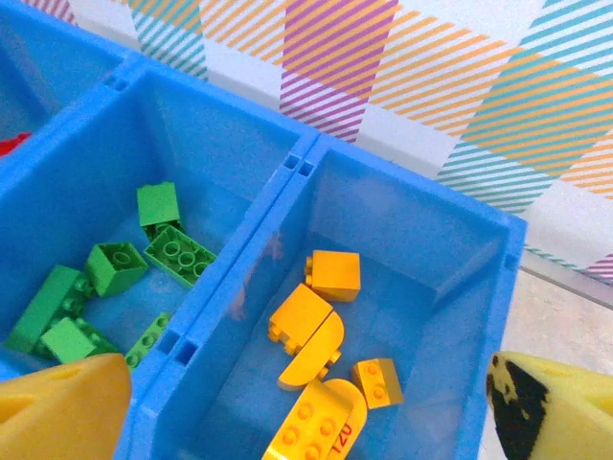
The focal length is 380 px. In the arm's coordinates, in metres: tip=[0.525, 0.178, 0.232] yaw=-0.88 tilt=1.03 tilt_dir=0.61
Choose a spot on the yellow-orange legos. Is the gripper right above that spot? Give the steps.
Yellow-orange legos: at (320, 326)
Going straight down, the gripper lands at: (271, 435)
Error right in the image ~ 0.033 m
Error up in the image ~ 0.071 m
Image right, in the arm's axes = (cos(yaw), sin(yaw)) = (cos(-0.88), sin(-0.88)) = (0.637, -0.771)
Image up, in the arm's axes = (-sin(yaw), cos(yaw)) = (0.771, 0.637)
Move = error right * image right + error up * image up = 0.033 * (0.637, -0.771) + 0.071 * (0.771, 0.637) = (0.076, 0.020) m
Goal = tip + move = (0.525, 0.178) + (0.076, 0.020) = (0.601, 0.198) m
Length of the move = sqrt(0.076**2 + 0.020**2) = 0.079 m
Lined up (within 0.02 m)? 0.079 >= 0.02, so no
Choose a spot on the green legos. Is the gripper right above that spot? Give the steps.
Green legos: at (115, 269)
Going straight down, the gripper lands at: (271, 435)
Error right in the image ~ -0.129 m
Error up in the image ~ 0.113 m
Image right, in the arm's axes = (cos(yaw), sin(yaw)) = (cos(-0.88), sin(-0.88)) = (0.637, -0.771)
Image up, in the arm's axes = (-sin(yaw), cos(yaw)) = (0.771, 0.637)
Move = error right * image right + error up * image up = -0.129 * (0.637, -0.771) + 0.113 * (0.771, 0.637) = (0.005, 0.171) m
Goal = tip + move = (0.525, 0.178) + (0.005, 0.171) = (0.530, 0.349) m
Length of the move = sqrt(0.005**2 + 0.171**2) = 0.171 m
Lined up (within 0.02 m)? 0.171 >= 0.02, so no
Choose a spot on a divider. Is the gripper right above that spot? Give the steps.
Divider: at (297, 165)
Going straight down, the gripper lands at: (271, 435)
Error right in the image ~ 0.006 m
Error up in the image ~ 0.151 m
Image right, in the arm's axes = (cos(yaw), sin(yaw)) = (cos(-0.88), sin(-0.88)) = (0.637, -0.771)
Image up, in the arm's axes = (-sin(yaw), cos(yaw)) = (0.771, 0.637)
Move = error right * image right + error up * image up = 0.006 * (0.637, -0.771) + 0.151 * (0.771, 0.637) = (0.120, 0.092) m
Goal = tip + move = (0.525, 0.178) + (0.120, 0.092) = (0.645, 0.270) m
Length of the move = sqrt(0.120**2 + 0.092**2) = 0.151 m
Lined up (within 0.02 m)? 0.151 >= 0.02, so no
